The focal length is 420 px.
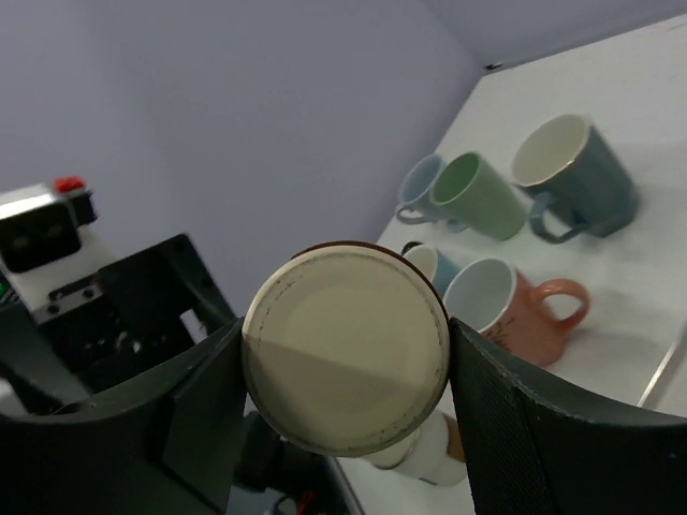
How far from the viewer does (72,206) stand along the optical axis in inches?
9.97

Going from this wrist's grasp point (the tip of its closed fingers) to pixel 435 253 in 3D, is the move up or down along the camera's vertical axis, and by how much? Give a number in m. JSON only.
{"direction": "up", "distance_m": 0.029}

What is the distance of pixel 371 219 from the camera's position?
867 millimetres

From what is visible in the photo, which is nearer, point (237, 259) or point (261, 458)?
point (261, 458)

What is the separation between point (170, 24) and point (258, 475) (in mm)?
694

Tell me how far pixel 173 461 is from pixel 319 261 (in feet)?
0.23

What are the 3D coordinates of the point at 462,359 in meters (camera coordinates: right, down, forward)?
(0.030, 0.026, 0.115)

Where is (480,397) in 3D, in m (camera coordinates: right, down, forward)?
(0.030, 0.031, 0.098)

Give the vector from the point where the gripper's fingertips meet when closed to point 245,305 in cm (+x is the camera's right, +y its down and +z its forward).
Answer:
(-20.4, 6.1, 66.5)

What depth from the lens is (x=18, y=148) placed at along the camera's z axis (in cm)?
64.2

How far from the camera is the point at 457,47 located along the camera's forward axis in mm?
853

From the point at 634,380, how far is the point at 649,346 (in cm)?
3.1

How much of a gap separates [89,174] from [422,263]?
567 millimetres

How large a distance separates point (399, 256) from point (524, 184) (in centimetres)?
30.3

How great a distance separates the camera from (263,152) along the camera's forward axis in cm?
76.7

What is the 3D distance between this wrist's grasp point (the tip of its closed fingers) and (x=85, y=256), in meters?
0.20

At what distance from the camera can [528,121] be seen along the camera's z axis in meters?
0.63

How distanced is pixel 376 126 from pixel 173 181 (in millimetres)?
393

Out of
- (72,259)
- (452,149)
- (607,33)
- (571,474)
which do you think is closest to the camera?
(571,474)

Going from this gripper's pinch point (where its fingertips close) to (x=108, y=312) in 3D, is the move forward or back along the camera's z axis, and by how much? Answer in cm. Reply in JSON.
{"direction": "forward", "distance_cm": 10.3}

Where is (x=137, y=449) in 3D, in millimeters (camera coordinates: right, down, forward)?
(-33, 28, 63)

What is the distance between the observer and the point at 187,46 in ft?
2.27

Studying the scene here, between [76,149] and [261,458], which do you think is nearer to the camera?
[261,458]

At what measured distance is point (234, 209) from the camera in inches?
30.33

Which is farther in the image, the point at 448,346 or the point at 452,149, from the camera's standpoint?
the point at 452,149

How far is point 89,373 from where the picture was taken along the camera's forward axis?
239 millimetres

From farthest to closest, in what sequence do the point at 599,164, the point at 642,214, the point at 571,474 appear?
the point at 642,214 → the point at 599,164 → the point at 571,474
